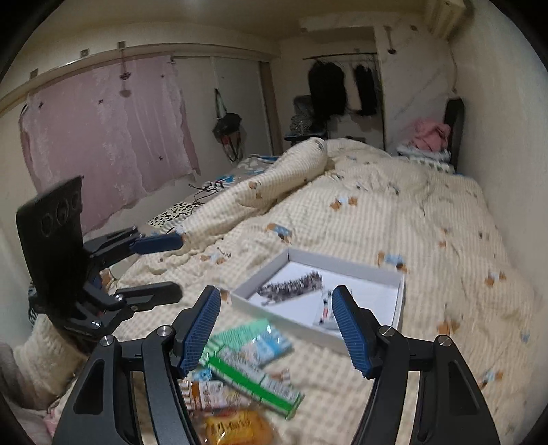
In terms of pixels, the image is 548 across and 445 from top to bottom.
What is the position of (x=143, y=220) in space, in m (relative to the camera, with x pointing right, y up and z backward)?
(-1.064, 0.112, -1.456)

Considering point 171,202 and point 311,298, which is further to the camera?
point 171,202

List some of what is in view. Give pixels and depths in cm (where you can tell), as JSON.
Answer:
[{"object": "fuzzy cream sleeve", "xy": [45, 346]}, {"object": "green-and-white box", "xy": [253, 380], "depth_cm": 19.6}, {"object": "orange-yellow bag", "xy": [236, 427]}]

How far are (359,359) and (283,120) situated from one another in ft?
10.134

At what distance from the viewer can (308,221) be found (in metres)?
0.565

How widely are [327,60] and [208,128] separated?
5.239 feet

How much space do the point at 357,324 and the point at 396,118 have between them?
7.170ft

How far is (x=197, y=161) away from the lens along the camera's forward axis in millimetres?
1786

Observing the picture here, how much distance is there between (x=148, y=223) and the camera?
3.741 ft

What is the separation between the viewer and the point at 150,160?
1387 millimetres

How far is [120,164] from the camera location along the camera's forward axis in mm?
1175

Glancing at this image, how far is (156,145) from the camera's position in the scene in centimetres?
139.1

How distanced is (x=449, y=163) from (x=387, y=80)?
3.404 feet

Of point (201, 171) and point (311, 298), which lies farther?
point (201, 171)

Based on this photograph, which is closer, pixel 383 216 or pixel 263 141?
pixel 383 216

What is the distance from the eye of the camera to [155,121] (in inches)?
51.60

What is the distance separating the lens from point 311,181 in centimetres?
90.2

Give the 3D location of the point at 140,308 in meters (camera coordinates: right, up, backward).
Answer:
(-0.097, -0.053, -0.122)
